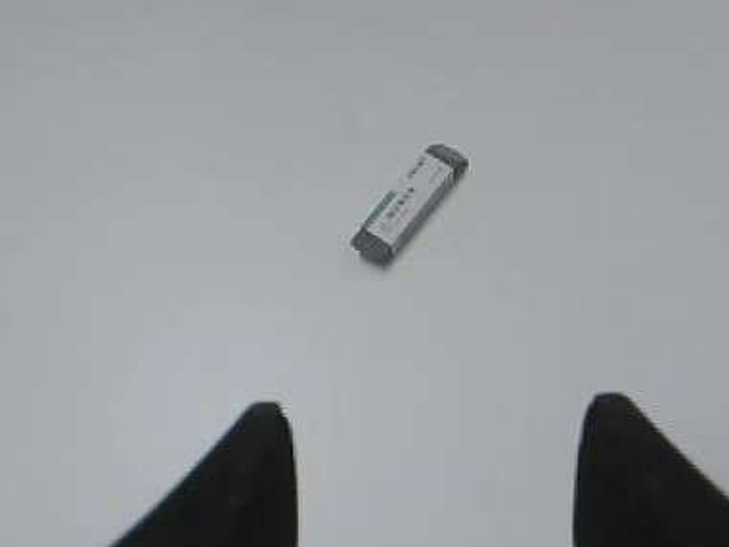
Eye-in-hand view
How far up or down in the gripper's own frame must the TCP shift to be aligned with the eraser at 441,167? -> 0.046 m down
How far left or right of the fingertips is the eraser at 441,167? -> 0.006 m to the right
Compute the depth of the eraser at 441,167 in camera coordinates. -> 0.389 m
